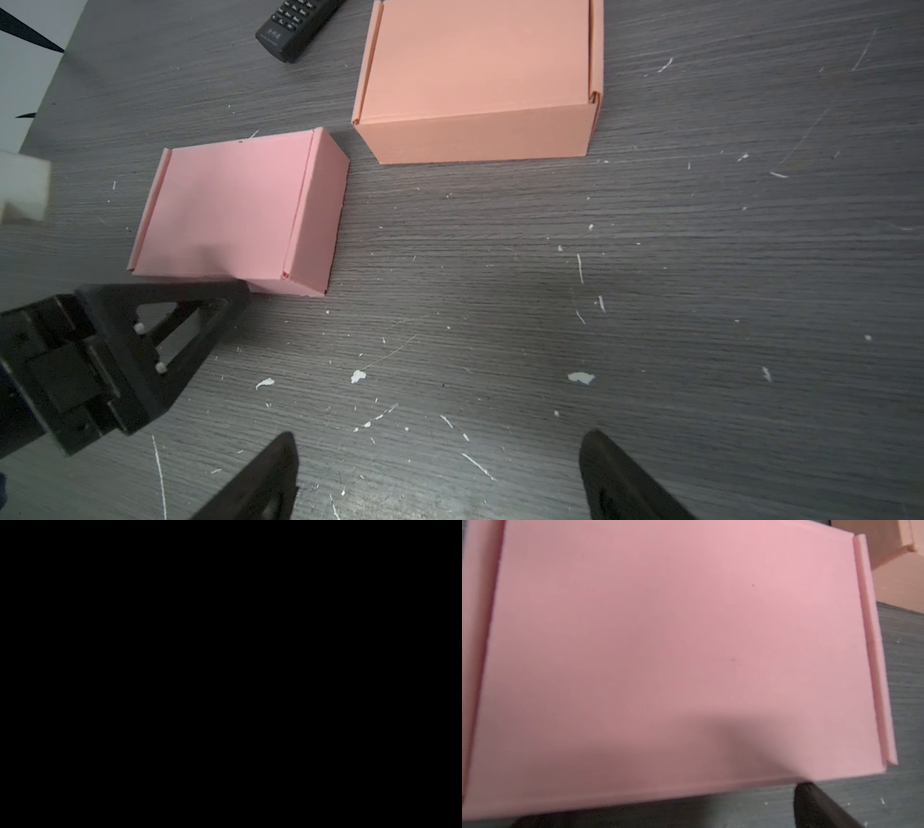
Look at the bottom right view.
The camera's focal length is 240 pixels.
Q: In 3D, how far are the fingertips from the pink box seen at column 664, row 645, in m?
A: Roughly 0.06 m.
